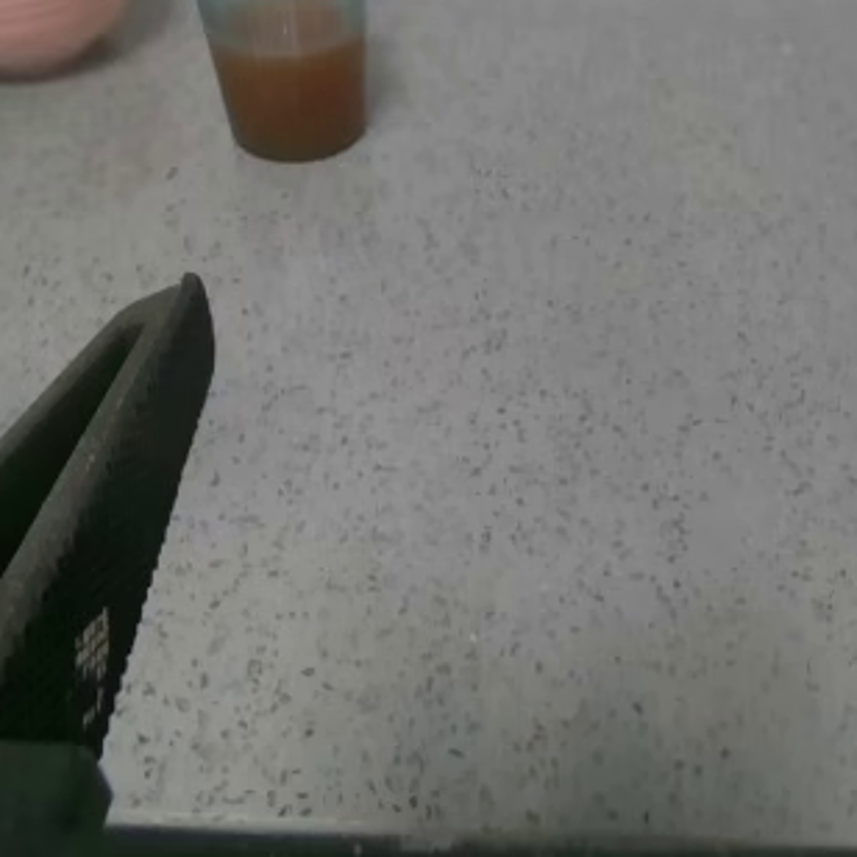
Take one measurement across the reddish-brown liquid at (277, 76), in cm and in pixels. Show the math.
True span ≈ 6.8 cm
Opposite edges: (222, 79), (364, 73)
Apparent span = √((364 - 222)² + (79 - 73)²) = 142 px
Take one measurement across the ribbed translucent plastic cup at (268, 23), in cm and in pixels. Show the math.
True span ≈ 7.3 cm
Opposite edges: (204, 23), (363, 23)
Apparent span = 363 - 204 = 159 px
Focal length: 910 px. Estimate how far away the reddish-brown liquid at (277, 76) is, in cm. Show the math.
Distance from the camera = focal length × true span / apparent span = 910 × 6.8 / 142 = 43.6 cm
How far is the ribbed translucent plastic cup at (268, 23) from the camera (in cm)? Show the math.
Distance from the camera = focal length × true span / apparent span = 910 × 7.3 / 159 = 41.8 cm
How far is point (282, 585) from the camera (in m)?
0.292
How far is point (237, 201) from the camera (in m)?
0.435
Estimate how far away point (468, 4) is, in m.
0.592
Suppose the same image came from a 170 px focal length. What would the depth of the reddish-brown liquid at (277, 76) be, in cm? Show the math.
Distance from the camera = focal length × true span / apparent span = 170 × 6.8 / 142 = 8.1 cm
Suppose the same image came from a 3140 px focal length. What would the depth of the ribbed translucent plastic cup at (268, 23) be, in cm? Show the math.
Distance from the camera = focal length × true span / apparent span = 3140 × 7.3 / 159 = 144.2 cm
